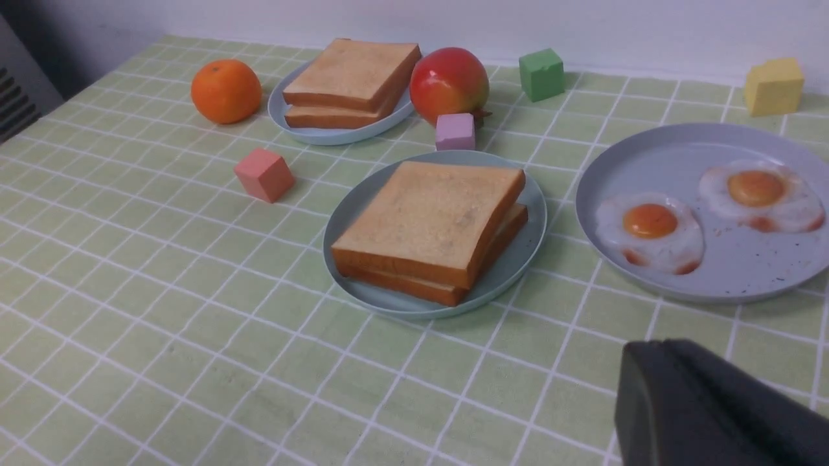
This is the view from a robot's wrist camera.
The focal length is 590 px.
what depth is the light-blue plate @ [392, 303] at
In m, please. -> About 0.451 meters
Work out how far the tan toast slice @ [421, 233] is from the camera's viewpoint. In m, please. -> About 0.433 meters
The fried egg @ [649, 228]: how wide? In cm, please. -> About 8.1 centimeters
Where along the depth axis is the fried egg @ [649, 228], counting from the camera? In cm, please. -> About 44.4 centimeters
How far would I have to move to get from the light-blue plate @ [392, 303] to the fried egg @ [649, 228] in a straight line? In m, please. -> About 0.202 meters
